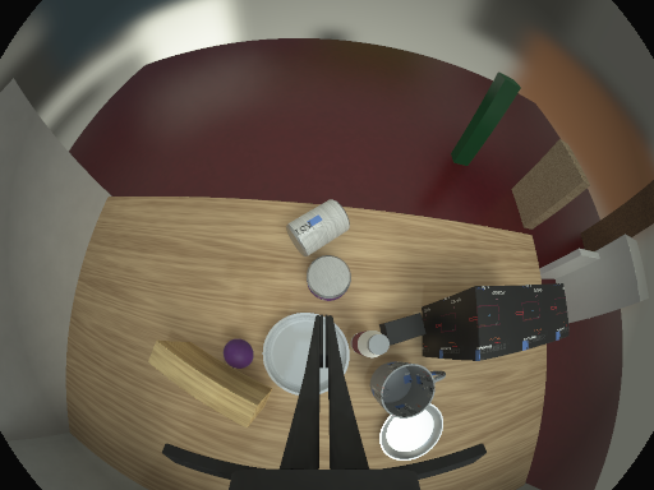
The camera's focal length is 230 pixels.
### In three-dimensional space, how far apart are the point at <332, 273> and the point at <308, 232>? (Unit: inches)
3

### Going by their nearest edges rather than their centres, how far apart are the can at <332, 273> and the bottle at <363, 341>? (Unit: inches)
3

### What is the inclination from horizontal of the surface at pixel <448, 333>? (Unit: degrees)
90

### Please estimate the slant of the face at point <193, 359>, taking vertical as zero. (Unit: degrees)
1

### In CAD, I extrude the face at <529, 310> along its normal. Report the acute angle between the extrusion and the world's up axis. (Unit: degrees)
0

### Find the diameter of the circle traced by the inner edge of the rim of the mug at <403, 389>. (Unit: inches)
4

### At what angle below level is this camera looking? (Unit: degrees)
67

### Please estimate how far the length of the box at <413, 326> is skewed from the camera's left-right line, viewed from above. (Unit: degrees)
12

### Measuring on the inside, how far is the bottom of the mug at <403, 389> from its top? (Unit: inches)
4

